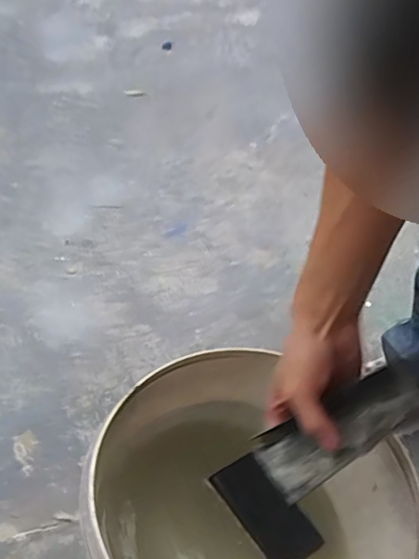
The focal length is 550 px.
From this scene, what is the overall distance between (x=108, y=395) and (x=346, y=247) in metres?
0.58

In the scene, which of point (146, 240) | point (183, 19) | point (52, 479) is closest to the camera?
point (52, 479)

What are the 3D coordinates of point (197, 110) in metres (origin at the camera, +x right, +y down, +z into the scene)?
(-0.042, -0.413, 1.509)

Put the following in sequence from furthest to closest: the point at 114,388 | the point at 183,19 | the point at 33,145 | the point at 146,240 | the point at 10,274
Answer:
the point at 183,19, the point at 33,145, the point at 146,240, the point at 10,274, the point at 114,388

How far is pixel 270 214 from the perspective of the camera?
1297 millimetres

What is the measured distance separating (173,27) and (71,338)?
1116mm

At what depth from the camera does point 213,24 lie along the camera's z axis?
71.00 inches

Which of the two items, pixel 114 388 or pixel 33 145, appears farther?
pixel 33 145

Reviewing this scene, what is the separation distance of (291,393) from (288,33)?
1507mm

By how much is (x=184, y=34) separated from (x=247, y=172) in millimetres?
579

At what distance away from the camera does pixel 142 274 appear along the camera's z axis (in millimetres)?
1129

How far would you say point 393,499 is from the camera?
21.33 inches

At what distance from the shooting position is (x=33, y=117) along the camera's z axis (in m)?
1.37

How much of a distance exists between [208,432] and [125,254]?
575 mm

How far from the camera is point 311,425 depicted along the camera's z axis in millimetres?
463

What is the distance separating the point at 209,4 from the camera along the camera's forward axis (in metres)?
1.89

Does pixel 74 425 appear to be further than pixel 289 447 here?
Yes

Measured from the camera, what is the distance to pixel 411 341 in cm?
89.6

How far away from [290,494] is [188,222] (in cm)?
83.6

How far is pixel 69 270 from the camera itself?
1109 mm

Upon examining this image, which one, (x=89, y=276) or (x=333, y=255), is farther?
(x=89, y=276)

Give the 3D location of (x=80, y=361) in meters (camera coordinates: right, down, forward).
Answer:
(-0.236, 0.150, 0.969)

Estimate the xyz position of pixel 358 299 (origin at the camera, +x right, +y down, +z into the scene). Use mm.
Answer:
(120, 21, 484)
